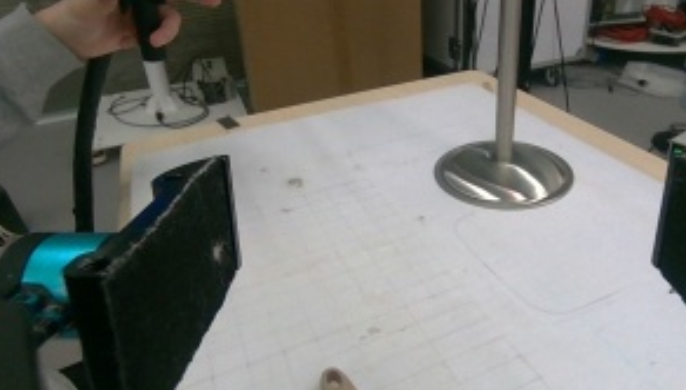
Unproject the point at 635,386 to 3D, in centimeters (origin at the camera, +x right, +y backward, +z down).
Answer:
(18.0, -30.5, 11.8)

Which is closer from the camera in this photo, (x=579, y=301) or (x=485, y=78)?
(x=579, y=301)

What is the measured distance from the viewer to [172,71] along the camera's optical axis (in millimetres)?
2556

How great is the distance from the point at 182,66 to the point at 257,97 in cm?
70.4

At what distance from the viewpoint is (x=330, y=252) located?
45.5 cm

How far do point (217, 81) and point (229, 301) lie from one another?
2.080 m

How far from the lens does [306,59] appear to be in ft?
6.673

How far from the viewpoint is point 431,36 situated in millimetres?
2575

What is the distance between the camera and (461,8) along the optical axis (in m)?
2.149

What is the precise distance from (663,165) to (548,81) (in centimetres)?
219.8

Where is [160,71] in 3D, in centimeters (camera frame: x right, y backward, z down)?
(-78.7, -227.2, -54.0)

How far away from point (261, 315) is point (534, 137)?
15.72 inches

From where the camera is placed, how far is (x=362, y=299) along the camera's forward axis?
40.0 cm

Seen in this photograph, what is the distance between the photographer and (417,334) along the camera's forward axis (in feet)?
1.192

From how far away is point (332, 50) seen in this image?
6.674ft

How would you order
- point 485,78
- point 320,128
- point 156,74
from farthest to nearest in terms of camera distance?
point 156,74
point 485,78
point 320,128

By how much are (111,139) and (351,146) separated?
1.750 m

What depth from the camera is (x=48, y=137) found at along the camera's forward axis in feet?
7.983

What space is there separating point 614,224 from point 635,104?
216.1cm

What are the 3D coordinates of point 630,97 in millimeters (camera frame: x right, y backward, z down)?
(1386, -2312, -468)

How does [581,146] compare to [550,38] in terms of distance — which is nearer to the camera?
[581,146]

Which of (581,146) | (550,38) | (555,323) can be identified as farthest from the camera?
(550,38)

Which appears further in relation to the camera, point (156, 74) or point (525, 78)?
point (156, 74)
